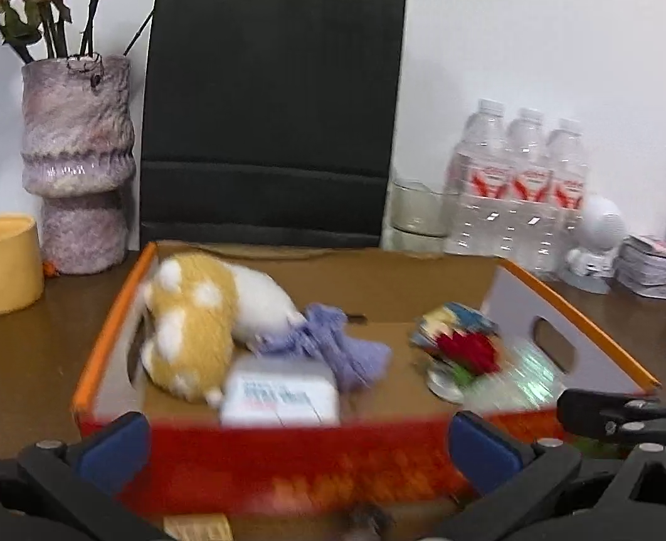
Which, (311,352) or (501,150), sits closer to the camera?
(311,352)

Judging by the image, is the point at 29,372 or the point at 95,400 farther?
the point at 29,372

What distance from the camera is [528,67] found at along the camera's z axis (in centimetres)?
55.8

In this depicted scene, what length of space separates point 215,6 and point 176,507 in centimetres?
43.4

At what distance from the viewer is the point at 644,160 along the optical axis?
62.5cm

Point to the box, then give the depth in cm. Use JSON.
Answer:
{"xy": [303, 464], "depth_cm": 19.9}

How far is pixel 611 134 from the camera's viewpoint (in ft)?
1.980

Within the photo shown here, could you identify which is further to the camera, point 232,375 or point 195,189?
point 195,189

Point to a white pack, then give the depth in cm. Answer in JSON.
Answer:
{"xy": [281, 398], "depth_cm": 24.5}

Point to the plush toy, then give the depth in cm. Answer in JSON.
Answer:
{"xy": [202, 326], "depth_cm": 29.2}

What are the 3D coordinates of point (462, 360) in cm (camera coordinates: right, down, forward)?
(9.2, 6.3, 31.9)

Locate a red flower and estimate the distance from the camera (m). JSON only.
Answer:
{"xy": [469, 351], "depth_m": 0.320}

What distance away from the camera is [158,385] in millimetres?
288

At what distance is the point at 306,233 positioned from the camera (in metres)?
0.487

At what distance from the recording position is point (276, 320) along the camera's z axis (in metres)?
0.349

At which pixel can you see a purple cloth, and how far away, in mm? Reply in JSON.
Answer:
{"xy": [334, 351], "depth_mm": 284}

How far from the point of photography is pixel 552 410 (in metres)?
0.217

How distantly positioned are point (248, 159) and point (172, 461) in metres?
0.333

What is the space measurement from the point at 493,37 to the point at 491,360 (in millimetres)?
443

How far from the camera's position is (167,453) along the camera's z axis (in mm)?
184

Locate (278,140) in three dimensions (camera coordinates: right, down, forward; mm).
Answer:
(-53, -130, 453)

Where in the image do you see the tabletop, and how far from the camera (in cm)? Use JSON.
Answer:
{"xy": [8, 382], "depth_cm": 28.2}

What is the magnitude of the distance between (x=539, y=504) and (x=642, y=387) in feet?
0.810
